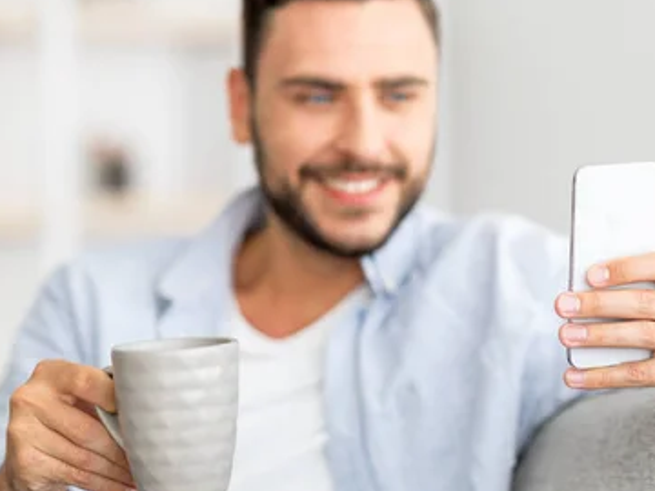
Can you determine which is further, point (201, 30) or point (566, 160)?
point (201, 30)

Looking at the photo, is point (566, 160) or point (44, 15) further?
point (44, 15)

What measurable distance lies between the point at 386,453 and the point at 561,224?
5.47ft

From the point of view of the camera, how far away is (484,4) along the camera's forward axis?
3.54m

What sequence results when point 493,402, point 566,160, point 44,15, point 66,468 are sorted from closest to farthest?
point 66,468, point 493,402, point 566,160, point 44,15

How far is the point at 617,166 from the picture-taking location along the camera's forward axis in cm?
103

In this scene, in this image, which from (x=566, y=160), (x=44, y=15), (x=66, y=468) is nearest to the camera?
(x=66, y=468)

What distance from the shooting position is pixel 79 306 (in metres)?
1.54

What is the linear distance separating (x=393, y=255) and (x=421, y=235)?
0.06m

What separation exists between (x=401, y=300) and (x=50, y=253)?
92.9 inches

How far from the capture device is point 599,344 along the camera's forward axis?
1.02 metres

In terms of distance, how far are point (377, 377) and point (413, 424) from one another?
0.07 m

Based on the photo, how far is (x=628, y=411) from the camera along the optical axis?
1.24m

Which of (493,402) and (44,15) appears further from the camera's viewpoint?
(44,15)

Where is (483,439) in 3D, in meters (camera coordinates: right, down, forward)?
(0.16, 0.20, 1.36)

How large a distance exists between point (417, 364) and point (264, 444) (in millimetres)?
188

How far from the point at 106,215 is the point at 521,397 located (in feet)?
8.36

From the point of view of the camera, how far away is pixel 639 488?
1.15 meters

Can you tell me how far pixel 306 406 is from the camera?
1486mm

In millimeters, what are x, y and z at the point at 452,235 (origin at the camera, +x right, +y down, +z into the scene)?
(147, -12, 1572)

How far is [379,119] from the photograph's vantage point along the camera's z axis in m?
1.51

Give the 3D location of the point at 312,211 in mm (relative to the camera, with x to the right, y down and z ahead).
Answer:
(-18, -39, 1549)

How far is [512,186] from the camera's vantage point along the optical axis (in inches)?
132
